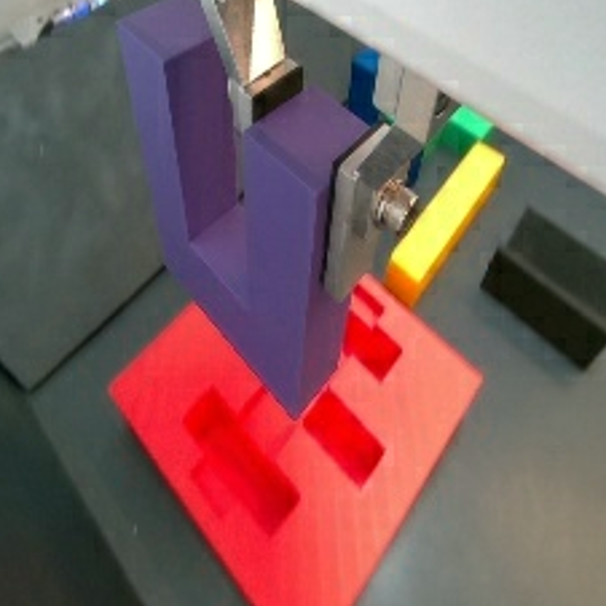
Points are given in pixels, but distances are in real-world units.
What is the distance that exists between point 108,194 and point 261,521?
296 mm

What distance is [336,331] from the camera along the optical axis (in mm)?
176

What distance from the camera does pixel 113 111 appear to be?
1.430 feet

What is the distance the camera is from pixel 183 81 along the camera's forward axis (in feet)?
0.504

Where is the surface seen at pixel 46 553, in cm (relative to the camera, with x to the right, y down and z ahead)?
(-17.4, 12.8, 27.0)

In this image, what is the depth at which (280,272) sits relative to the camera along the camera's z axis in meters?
0.146

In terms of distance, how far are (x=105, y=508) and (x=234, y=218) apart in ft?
0.867

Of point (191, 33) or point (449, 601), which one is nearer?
point (191, 33)

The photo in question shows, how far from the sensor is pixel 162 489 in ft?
1.196

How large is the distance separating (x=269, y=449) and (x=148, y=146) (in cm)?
21.7

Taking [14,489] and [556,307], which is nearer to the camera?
[14,489]

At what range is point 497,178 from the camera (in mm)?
542

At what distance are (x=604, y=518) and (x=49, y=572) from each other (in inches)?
17.36

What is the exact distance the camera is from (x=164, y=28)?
155 mm

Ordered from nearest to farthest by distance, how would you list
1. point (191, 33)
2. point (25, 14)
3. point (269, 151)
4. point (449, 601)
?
point (269, 151) → point (191, 33) → point (449, 601) → point (25, 14)

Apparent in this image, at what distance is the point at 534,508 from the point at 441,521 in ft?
0.277

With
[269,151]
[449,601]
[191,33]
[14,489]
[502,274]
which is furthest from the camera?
[502,274]

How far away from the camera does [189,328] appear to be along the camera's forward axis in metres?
0.379

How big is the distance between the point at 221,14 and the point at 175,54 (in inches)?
1.49

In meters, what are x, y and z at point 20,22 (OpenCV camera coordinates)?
(-0.484, -0.360, 0.695)

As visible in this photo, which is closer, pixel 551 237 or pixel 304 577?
pixel 304 577

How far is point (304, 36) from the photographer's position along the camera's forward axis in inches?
22.67

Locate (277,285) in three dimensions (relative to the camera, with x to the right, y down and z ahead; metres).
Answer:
(-0.009, -0.005, 0.151)
